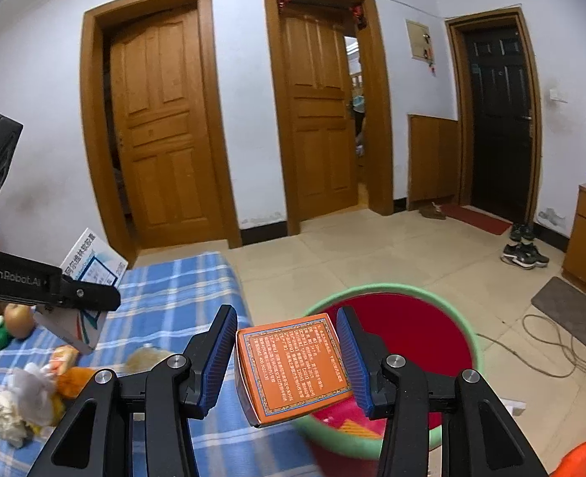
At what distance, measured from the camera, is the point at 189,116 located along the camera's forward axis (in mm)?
1612

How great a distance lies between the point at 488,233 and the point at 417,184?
31.67 inches

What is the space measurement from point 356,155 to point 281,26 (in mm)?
1385

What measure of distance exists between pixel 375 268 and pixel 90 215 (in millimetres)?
1903

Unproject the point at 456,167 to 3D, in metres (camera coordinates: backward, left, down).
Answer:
(-2.206, -1.675, -0.736)

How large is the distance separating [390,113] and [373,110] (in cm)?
15.7

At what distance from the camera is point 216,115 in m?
1.480

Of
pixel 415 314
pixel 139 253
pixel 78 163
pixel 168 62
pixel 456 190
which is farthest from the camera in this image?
pixel 456 190

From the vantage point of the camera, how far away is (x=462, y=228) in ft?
5.842

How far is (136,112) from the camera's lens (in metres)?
1.544

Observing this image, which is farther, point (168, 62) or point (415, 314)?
point (168, 62)

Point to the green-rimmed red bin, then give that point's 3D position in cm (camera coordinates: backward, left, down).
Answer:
(454, 318), at (-26.7, -20.3, 9.9)

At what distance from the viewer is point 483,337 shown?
78.4cm

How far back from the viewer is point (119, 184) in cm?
177.7

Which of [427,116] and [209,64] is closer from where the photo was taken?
[209,64]

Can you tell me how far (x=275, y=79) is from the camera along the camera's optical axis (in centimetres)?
150.3

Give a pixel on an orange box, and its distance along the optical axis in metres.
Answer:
(295,371), 0.092 metres

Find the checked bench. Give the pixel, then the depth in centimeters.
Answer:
(177, 289), 36.7 centimeters

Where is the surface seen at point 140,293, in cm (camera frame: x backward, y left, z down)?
(-35.9, 24.6, 8.8)

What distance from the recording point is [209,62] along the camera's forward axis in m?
1.324
